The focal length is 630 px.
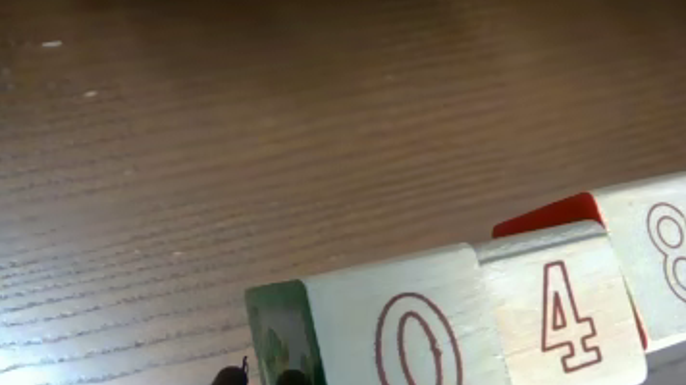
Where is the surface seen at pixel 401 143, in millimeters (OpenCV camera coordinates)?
(21, -19, 243)

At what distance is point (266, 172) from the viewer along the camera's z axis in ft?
0.704

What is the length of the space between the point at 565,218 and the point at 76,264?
13.9cm

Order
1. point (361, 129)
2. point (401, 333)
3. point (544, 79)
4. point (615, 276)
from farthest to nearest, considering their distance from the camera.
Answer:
point (544, 79), point (361, 129), point (615, 276), point (401, 333)

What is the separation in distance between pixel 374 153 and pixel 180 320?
9.3 centimetres

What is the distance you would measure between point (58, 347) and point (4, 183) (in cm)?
5.4

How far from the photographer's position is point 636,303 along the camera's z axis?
0.397 ft

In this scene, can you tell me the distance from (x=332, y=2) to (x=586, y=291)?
140 mm

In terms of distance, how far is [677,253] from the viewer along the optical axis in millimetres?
129

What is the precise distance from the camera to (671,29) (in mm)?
313

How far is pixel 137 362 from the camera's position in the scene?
0.660 feet

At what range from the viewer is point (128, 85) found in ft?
0.607

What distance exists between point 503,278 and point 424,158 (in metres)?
0.143

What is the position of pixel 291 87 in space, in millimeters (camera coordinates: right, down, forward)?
(-18, -36, 215)

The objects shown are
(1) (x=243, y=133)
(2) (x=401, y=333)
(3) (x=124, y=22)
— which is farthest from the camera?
(1) (x=243, y=133)

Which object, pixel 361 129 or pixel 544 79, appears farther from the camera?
pixel 544 79

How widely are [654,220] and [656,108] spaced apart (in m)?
0.212

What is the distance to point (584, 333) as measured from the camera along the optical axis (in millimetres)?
112

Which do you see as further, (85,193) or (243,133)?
(243,133)

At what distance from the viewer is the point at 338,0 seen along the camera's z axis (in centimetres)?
21.9

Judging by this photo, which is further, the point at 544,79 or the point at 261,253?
the point at 544,79

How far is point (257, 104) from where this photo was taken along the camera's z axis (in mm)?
209

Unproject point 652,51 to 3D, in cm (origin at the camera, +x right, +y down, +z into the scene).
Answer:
(14.2, -6.6, 30.9)
